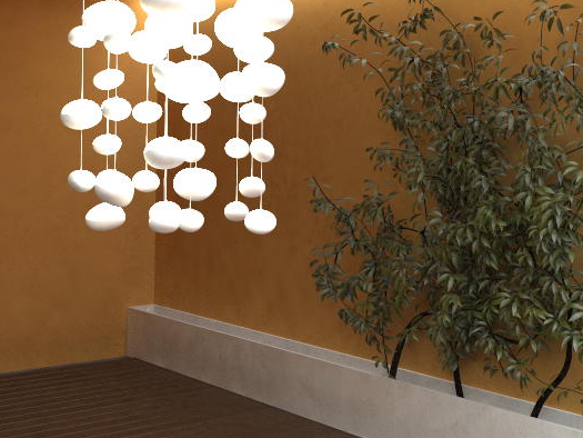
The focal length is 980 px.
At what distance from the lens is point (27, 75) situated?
7.44 metres

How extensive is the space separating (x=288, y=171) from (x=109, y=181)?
4336mm

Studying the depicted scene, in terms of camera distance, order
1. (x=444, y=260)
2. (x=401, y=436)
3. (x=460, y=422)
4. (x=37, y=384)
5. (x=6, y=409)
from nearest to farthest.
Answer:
(x=444, y=260)
(x=460, y=422)
(x=401, y=436)
(x=6, y=409)
(x=37, y=384)

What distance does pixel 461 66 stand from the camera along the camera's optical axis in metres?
5.55

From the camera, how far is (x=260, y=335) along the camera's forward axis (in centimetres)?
711

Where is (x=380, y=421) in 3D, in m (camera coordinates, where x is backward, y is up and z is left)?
(-5.83, -1.17, -0.52)

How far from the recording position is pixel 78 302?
7.85m

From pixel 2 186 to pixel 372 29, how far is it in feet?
10.7

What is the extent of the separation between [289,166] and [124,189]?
14.1 feet

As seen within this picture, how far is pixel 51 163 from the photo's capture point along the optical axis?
7.62 m

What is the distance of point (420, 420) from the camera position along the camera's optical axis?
5579 mm

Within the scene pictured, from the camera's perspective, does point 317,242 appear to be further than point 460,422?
Yes

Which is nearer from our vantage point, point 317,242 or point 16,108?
point 317,242

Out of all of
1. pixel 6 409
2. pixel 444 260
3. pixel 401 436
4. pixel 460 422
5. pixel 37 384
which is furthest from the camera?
pixel 37 384

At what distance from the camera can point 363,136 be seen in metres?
6.21

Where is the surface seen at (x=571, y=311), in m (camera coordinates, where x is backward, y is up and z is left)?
(-4.84, -0.45, -1.36)

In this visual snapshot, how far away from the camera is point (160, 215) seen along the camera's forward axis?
2476 mm

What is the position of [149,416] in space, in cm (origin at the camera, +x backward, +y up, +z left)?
(-634, -124, 90)

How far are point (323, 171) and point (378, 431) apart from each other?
5.62 feet

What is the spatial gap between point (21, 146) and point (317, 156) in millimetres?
2392

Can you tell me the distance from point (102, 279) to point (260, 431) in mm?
2468

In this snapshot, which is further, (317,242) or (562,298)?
(317,242)

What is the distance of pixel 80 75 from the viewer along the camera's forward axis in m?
7.71
